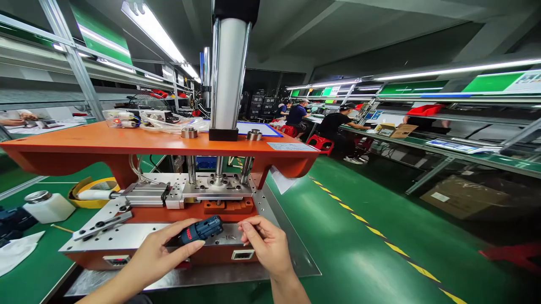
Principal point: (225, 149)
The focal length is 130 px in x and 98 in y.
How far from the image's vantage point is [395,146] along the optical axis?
8.657 ft

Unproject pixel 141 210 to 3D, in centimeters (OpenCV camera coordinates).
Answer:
(-20.6, 19.8, 32.6)

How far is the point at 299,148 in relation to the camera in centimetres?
21.8

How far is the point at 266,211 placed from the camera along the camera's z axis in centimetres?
35.8

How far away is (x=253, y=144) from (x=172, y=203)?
26.0cm

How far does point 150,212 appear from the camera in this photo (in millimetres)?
322

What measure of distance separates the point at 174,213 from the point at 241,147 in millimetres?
277

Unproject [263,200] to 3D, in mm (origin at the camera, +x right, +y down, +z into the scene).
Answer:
(113, 204, 401)

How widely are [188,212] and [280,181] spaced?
0.250 m

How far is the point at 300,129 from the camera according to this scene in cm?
314.2

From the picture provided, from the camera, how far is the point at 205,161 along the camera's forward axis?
1.589m

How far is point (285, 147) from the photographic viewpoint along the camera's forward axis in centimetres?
21.7

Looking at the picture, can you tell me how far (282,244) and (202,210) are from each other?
0.195m

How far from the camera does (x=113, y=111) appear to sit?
0.256 meters

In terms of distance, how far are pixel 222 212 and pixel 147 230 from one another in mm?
171

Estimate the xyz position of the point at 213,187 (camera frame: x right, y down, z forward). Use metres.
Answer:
(-0.028, 0.115, 0.302)

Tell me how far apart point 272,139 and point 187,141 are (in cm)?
16.3

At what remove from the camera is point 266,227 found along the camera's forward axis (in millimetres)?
246
